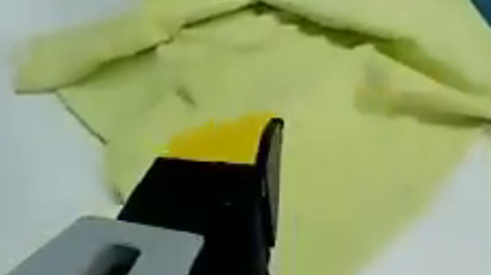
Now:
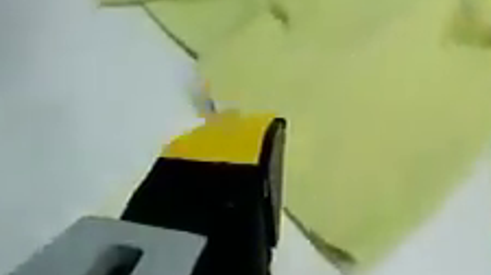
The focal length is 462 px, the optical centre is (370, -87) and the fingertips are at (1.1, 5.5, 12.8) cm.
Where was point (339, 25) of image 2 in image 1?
[244, 103]
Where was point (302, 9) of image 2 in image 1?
[207, 89]
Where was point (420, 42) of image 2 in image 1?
[324, 116]
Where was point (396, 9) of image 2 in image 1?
[301, 82]
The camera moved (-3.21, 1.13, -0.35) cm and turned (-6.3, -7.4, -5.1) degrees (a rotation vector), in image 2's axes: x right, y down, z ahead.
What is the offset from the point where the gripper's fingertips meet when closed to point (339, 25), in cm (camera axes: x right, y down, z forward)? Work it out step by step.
Same point in image 1: (244, 103)
Lens distortion: too large to triangulate
Estimated depth ≈ 28.3 cm
Right of the camera = (x - centre x) * depth / focal length = (339 - 370) * 28.3 / 462 = -1.9 cm
Down from the camera = (y - centre y) * depth / focal length = (25 - (-87)) * 28.3 / 462 = 6.9 cm
Offset = (right, down, depth) - fingertips = (-1.9, 6.9, 28.3) - (1.1, 5.5, 12.8) = (-3.0, 1.4, 15.5) cm
Is that point where the fingertips would close? no
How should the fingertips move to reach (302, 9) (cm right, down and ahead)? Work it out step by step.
Same point in image 1: (207, 89)
Lens distortion: too large to triangulate
Estimated depth ≈ 29.0 cm
Right of the camera ≈ -4.4 cm
Down from the camera ≈ 6.2 cm
Offset = (right, down, depth) - fingertips = (-4.4, 6.2, 29.0) - (1.1, 5.5, 12.8) = (-5.5, 0.7, 16.2) cm
Is that point where the fingertips would close? no
